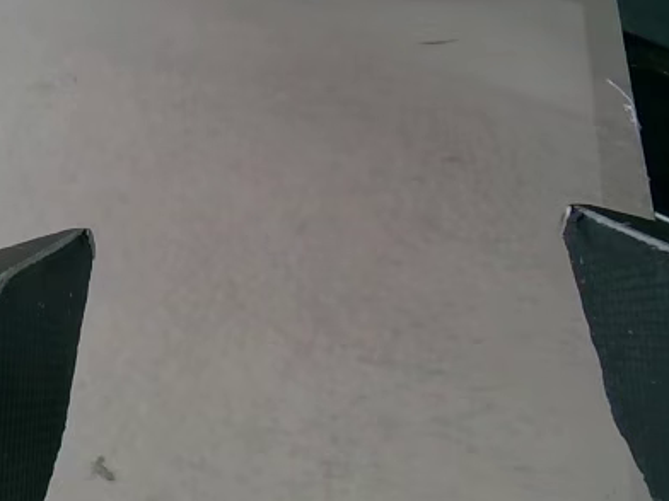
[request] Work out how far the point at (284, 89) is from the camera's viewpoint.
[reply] approximately 0.33 meters
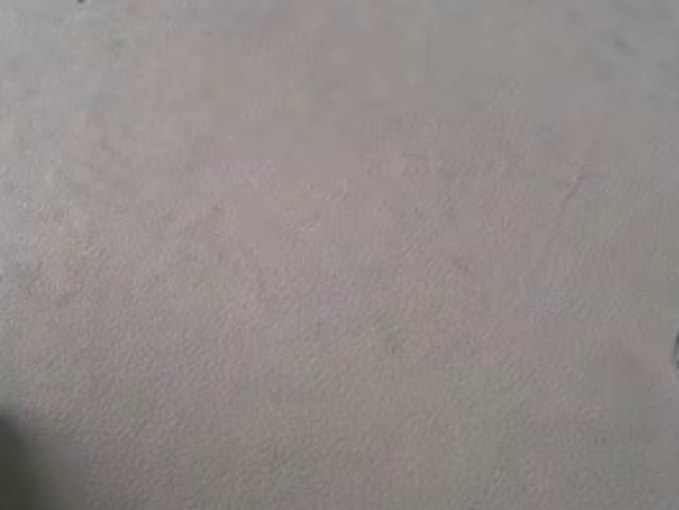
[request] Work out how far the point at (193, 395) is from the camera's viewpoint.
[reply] approximately 0.10 meters
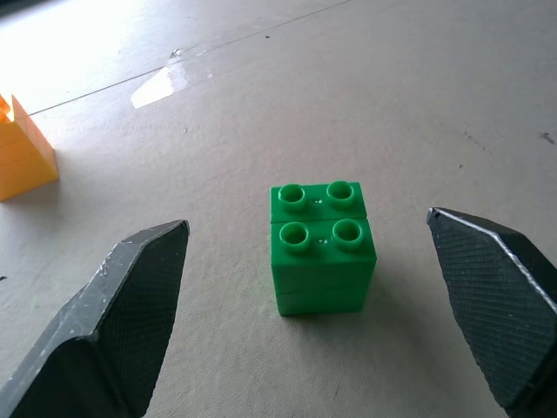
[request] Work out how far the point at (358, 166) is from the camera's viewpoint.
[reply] approximately 0.18 meters
